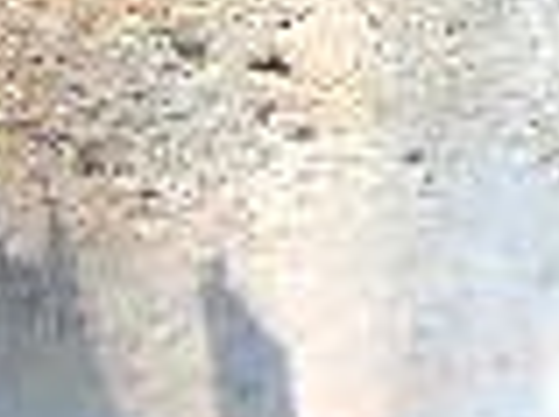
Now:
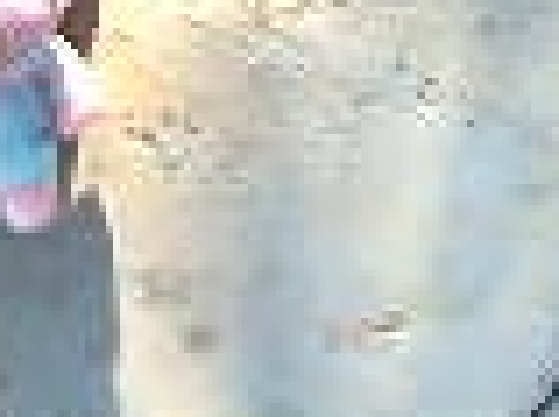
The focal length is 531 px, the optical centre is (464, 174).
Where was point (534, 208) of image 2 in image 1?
out of view
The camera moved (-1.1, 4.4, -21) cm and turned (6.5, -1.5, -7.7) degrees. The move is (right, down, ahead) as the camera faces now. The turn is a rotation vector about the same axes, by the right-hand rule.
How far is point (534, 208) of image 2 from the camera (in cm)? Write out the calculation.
Match in image 1: out of view, so can't triangulate
Estimated depth ≈ 38.4 cm
